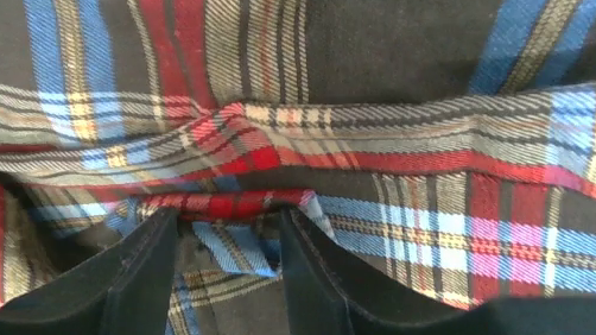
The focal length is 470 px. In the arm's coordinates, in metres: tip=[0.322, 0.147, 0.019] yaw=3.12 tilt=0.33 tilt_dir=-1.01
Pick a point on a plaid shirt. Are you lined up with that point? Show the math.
Plaid shirt: at (365, 46)
Where the gripper would land: (227, 216)
Gap right in the picture ~ 0.034 m
Gap up in the picture ~ 0.060 m
Picture right, in the arm's axes = (cos(yaw), sin(yaw)) = (cos(3.12), sin(3.12)) = (-1.000, 0.022)
Picture up, in the arm's axes = (-sin(yaw), cos(yaw)) = (-0.022, -1.000)
Move = gap right * picture right + gap up * picture up = 0.034 * (-1.000, 0.022) + 0.060 * (-0.022, -1.000) = (-0.035, -0.059) m
Goal = tip + move = (0.322, 0.147) + (-0.035, -0.059) = (0.287, 0.088) m
Distance to move = sqrt((-0.035)**2 + (-0.059)**2) = 0.069 m
Lined up (within 0.02 m)? 0.069 >= 0.02, so no
